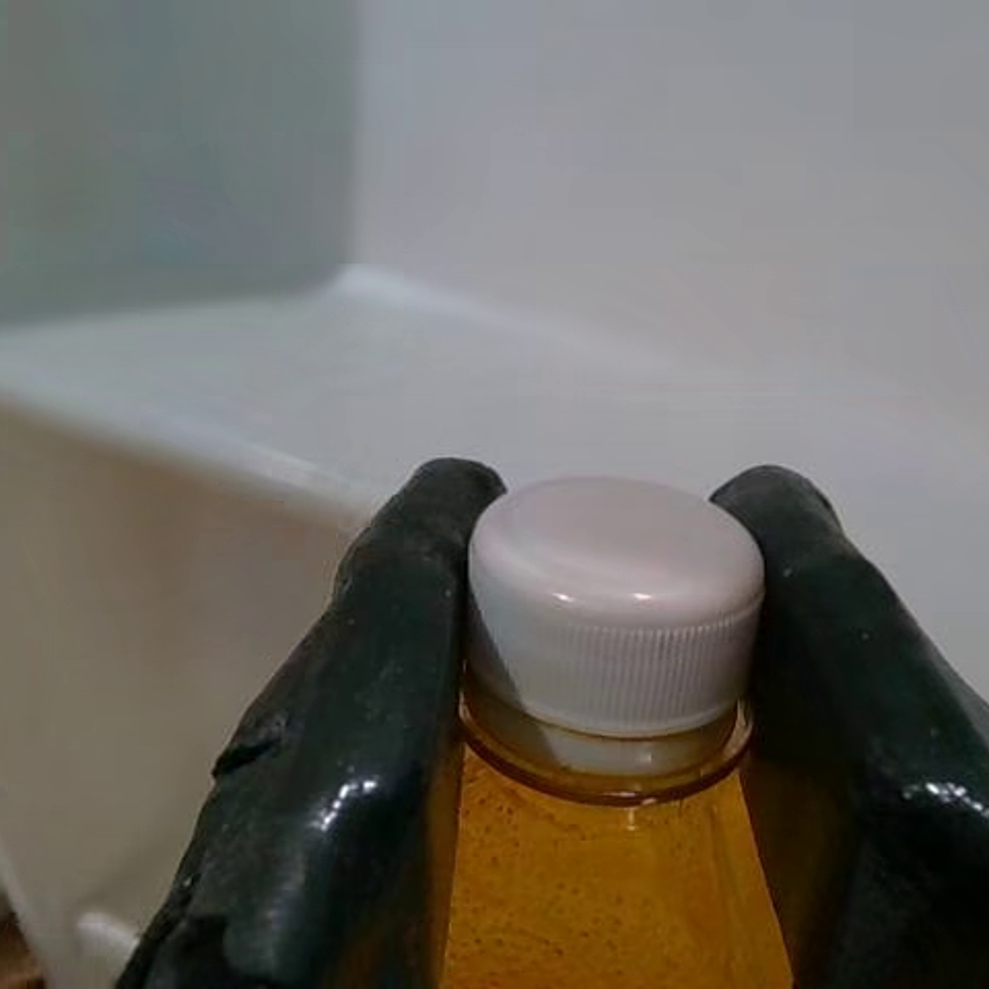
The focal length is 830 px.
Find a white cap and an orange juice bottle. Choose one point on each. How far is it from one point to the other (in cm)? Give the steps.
White cap: pixel (615, 588), depth ~ 7.1 cm
Orange juice bottle: pixel (606, 874), depth ~ 7.6 cm
Gap in the image plane ~ 2.7 cm
Depth gap = 7.6 - 7.1 = 0.5 cm
Straight-line distance = sqrt(gap in the image plane**2 + depth gap**2) = sqrt(2.7**2 + 0.5**2) = 2.7 cm
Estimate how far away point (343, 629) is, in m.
0.07
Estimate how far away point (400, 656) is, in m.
0.06
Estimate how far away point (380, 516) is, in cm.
8.2
